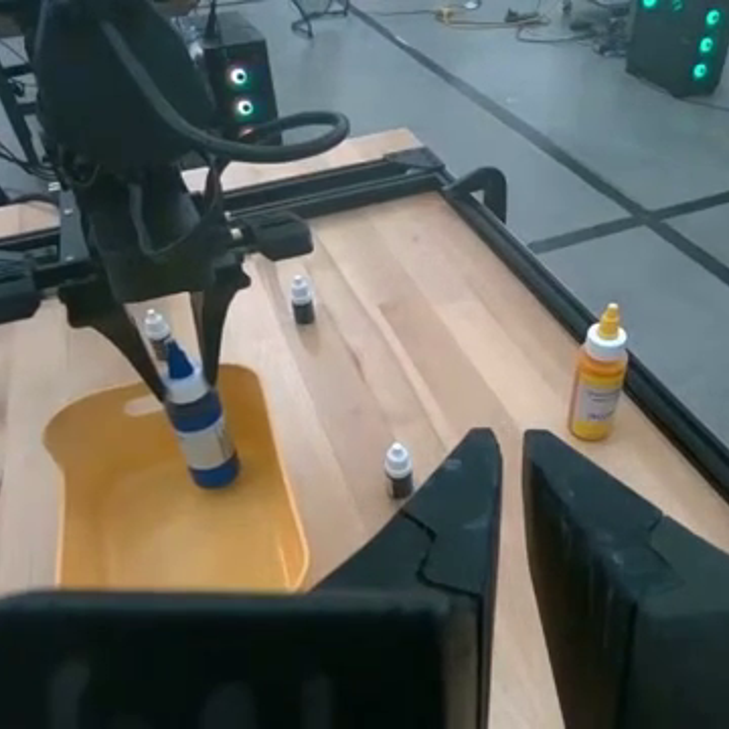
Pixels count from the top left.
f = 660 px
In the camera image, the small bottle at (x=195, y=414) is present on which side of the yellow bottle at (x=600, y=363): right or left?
left
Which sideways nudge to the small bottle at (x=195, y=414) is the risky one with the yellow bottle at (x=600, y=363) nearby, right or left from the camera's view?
right
